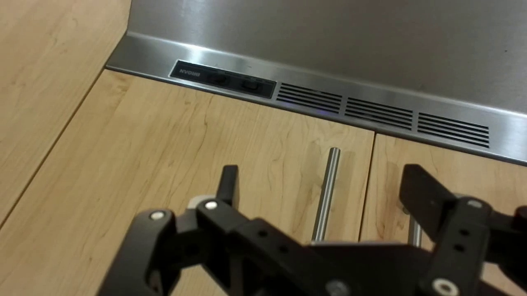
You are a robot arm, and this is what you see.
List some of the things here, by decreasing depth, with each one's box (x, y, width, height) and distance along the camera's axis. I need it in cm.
- wooden cabinet: [0, 71, 374, 224]; 37.9 cm
- stainless steel range hood: [107, 0, 420, 165]; 37.2 cm
- wooden cabinet: [360, 135, 167, 160]; 35.5 cm

